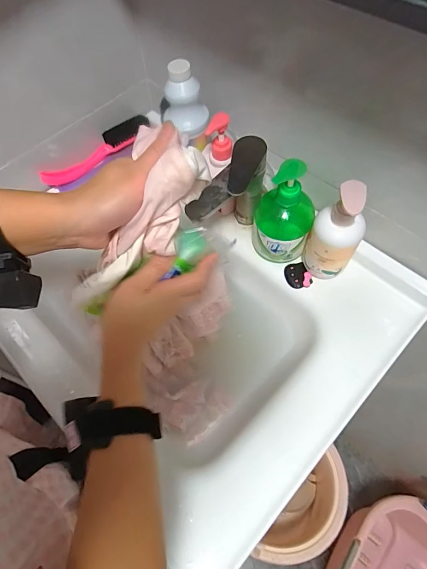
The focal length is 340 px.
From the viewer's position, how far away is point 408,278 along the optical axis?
1.605 ft

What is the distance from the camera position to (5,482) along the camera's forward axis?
247mm

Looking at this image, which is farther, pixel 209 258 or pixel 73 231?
pixel 209 258

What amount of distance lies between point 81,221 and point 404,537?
1.301 metres

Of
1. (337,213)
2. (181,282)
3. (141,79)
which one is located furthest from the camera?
(141,79)

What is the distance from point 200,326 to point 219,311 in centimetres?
3.2

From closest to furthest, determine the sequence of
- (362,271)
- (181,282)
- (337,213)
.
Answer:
(181,282) < (337,213) < (362,271)

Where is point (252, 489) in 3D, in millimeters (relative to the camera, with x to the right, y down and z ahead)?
(43, 230, 385)

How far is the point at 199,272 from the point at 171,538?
0.282 meters

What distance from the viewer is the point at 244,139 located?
0.454 metres

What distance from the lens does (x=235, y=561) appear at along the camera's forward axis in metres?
0.349

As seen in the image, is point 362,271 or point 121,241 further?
point 362,271

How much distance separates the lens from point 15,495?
249 mm

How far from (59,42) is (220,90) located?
264 mm

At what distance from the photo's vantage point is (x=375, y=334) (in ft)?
1.560

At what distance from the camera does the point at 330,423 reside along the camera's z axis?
0.414 meters

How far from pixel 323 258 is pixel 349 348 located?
12.8 centimetres

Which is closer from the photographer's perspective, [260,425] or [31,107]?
[260,425]

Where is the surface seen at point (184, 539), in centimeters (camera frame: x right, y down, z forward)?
(-3.0, 26.9, 35.7)

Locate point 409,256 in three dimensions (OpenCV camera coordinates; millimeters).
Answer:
(267, -38, 480)

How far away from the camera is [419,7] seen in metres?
0.234

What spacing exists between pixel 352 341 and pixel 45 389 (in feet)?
1.376

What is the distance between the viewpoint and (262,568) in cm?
98.6
